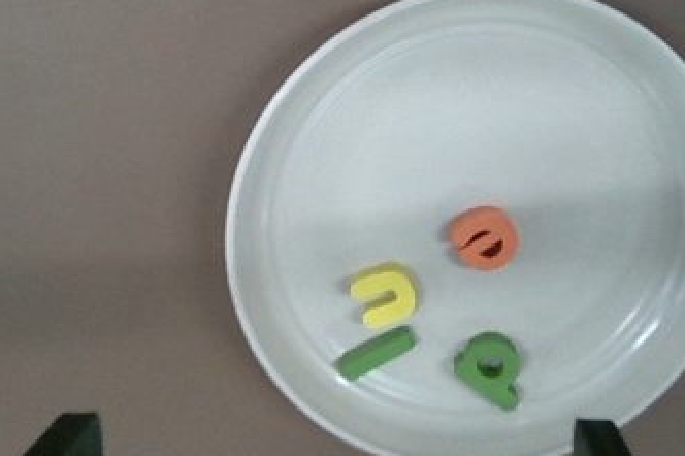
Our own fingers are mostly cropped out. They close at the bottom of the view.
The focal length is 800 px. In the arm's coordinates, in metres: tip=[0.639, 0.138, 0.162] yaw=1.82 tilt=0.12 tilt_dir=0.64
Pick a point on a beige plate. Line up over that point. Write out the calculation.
Beige plate: pixel (275, 145)
Going straight down, the gripper lands at: (347, 206)
Offset right in the image ≈ -0.026 m
Offset up in the image ≈ 0.028 m
Image right, in the arm's axes = (cos(yaw), sin(yaw)) = (cos(1.82), sin(1.82)) = (-0.247, 0.969)
Image up, in the arm's axes = (-sin(yaw), cos(yaw)) = (-0.969, -0.247)
Move = offset right × image right + offset up × image up = -0.026 × (-0.247, 0.969) + 0.028 × (-0.969, -0.247) = (-0.021, -0.032) m
Target = tip + move = (0.639, 0.138) + (-0.021, -0.032) = (0.618, 0.106) m
Distance to move = √((-0.021)² + (-0.032)²) = 0.038 m
Lined up already (within 0.02 m)? 0.038 ≥ 0.02, so no
